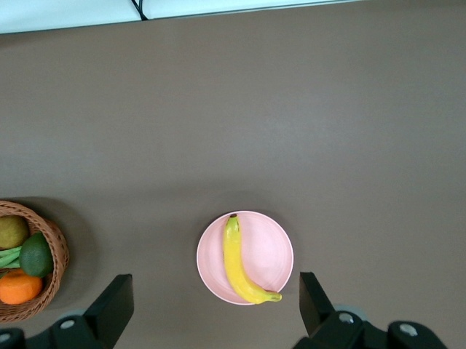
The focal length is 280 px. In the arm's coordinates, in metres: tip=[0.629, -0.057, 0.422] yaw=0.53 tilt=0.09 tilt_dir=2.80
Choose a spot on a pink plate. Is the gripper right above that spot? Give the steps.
Pink plate: at (267, 250)
Spot straight below the gripper: (239, 194)
Offset right in the picture ≈ 0.058 m
Offset up in the picture ≈ -0.119 m
Picture right, in the arm's axes = (cos(yaw), sin(yaw)) = (cos(0.53), sin(0.53)) = (0.863, 0.506)
Picture up, in the arm's axes = (-sin(yaw), cos(yaw)) = (-0.506, 0.863)
Move = offset right × picture right + offset up × picture up = 0.058 × (0.863, 0.506) + (-0.119) × (-0.506, 0.863) = (0.110, -0.073) m
New position = tip + move = (0.629, -0.057) + (0.110, -0.073) = (0.739, -0.130) m
Distance to move = √(0.110² + (-0.073)²) = 0.132 m
Lined up (within 0.02 m)? 0.132 ≥ 0.02, so no
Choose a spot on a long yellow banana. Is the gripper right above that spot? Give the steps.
Long yellow banana: at (248, 290)
Spot straight below the gripper: (239, 194)
Offset right in the picture ≈ 0.018 m
Offset up in the picture ≈ -0.191 m
Picture right, in the arm's axes = (cos(yaw), sin(yaw)) = (cos(0.53), sin(0.53)) = (0.863, 0.506)
Picture up, in the arm's axes = (-sin(yaw), cos(yaw)) = (-0.506, 0.863)
Move = offset right × picture right + offset up × picture up = 0.018 × (0.863, 0.506) + (-0.191) × (-0.506, 0.863) = (0.112, -0.156) m
New position = tip + move = (0.629, -0.057) + (0.112, -0.156) = (0.741, -0.213) m
Distance to move = √(0.112² + (-0.156)²) = 0.192 m
Lined up (within 0.02 m)? 0.192 ≥ 0.02, so no
